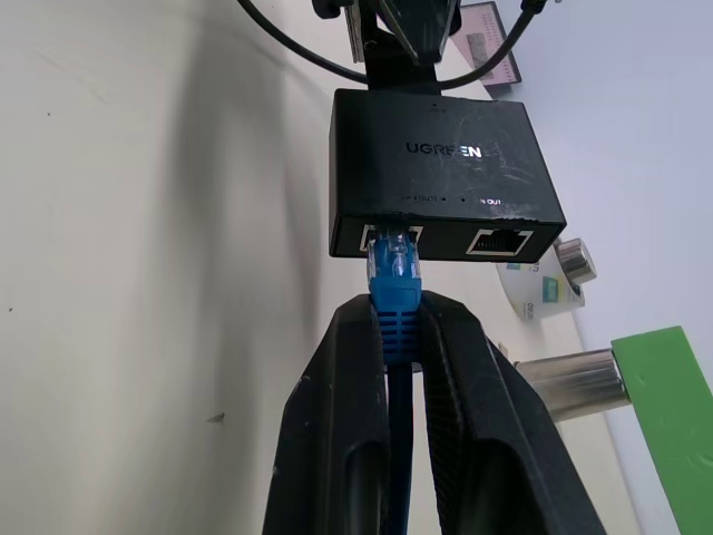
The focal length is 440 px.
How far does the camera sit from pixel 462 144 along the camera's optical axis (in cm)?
12.9

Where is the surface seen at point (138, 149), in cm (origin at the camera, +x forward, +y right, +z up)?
(16.5, -8.0, 4.4)

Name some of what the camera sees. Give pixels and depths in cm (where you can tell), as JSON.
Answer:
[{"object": "blue cable", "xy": [396, 292]}, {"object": "black box", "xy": [440, 174], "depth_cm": 12.0}]

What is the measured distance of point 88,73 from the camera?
15.9cm

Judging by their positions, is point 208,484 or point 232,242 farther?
point 232,242

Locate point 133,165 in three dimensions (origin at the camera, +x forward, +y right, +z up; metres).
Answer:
(0.160, -0.080, 0.037)

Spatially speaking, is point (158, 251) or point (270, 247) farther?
point (270, 247)

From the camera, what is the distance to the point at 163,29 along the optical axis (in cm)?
20.1

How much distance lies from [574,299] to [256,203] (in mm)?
404

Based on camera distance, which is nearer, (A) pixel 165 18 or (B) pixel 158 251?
(B) pixel 158 251

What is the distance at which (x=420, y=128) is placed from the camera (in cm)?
12.8

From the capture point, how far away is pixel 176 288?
0.505 ft

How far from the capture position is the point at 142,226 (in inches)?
6.02

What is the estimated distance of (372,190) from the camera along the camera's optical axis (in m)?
0.111

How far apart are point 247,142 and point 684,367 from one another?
32.8 centimetres

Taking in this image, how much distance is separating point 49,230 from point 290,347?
0.098 m

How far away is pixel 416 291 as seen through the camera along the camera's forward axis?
0.092 m

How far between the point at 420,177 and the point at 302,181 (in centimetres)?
14.0
